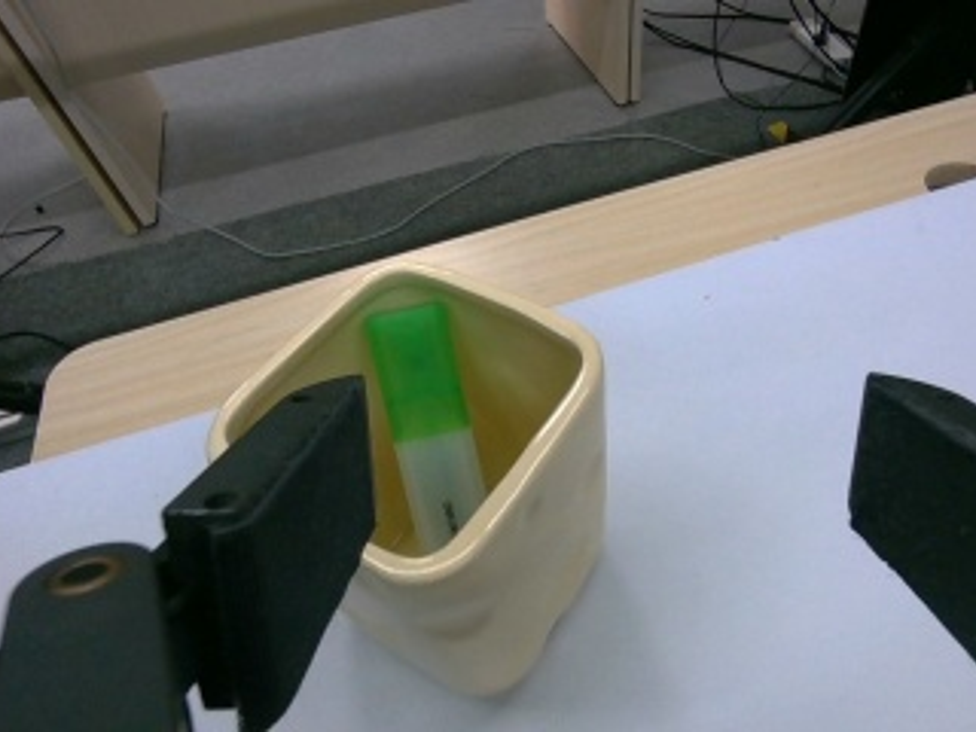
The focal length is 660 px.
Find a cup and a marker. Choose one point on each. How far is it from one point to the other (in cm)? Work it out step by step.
Cup: pixel (513, 587), depth ≈ 17.2 cm
Marker: pixel (422, 413), depth ≈ 19.8 cm
Gap across the image ≈ 5.2 cm
Depth gap = 19.8 - 17.2 = 2.6 cm
Distance = √(gap across the image² + depth gap²) = √(5.2² + 2.6²) = 5.8 cm
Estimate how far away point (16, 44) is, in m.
1.174
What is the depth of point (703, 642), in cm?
23.3
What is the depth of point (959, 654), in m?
0.225
